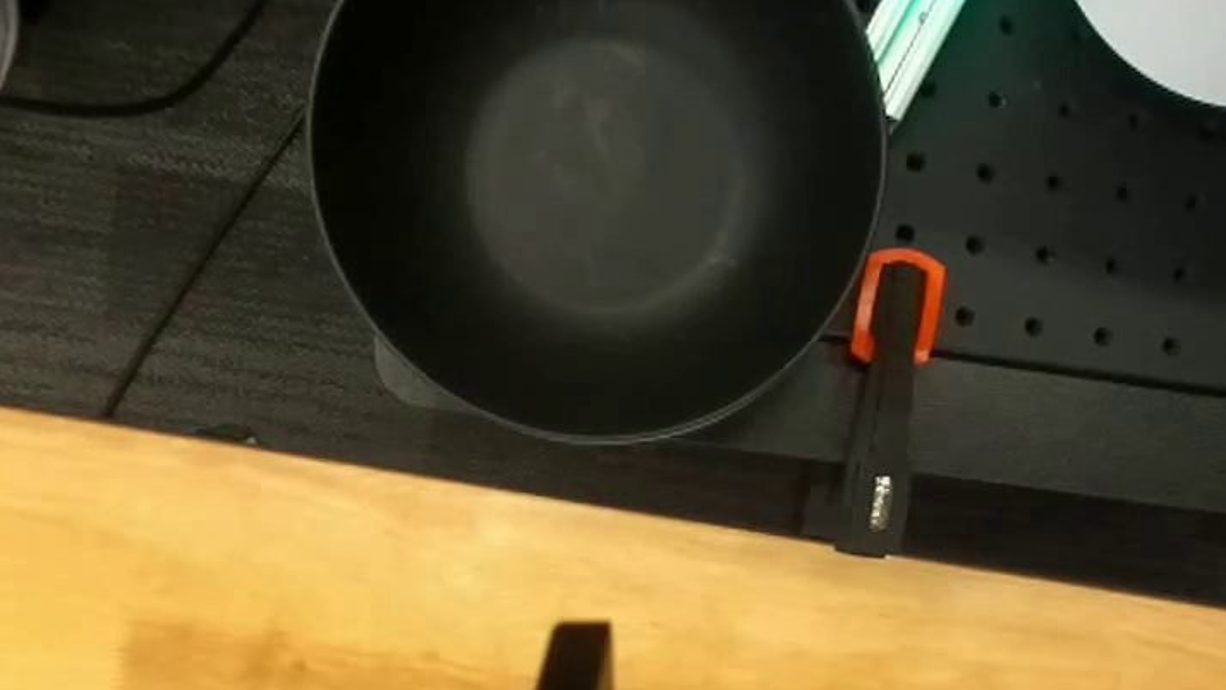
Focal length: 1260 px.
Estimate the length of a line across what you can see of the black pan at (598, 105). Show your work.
True span ~ 19.2 cm
Edges: (313, 171), (881, 171)
Span in the image = 881 - 313 = 568 px
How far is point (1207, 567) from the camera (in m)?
1.298
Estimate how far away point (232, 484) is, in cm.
52.4
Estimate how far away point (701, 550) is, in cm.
53.2
